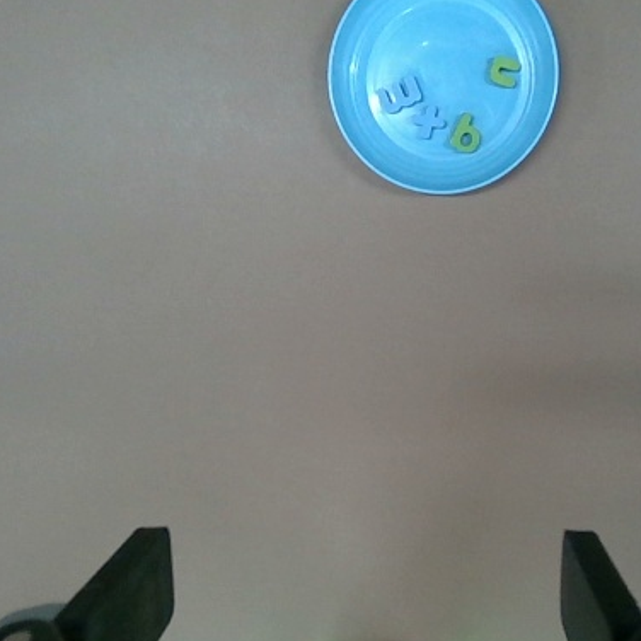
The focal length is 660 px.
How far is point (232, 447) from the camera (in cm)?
66.8
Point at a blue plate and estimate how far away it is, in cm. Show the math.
Position in the image: (442, 75)
Opposite edges: (328, 74), (558, 74)
Size in the image = 558 - 328 = 230 px
Real size ≈ 20.0 cm
Distance = focal length · real size / size in the image = 660 · 20.0 / 230 = 57.4 cm
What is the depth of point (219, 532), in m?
0.69
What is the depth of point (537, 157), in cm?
60.5
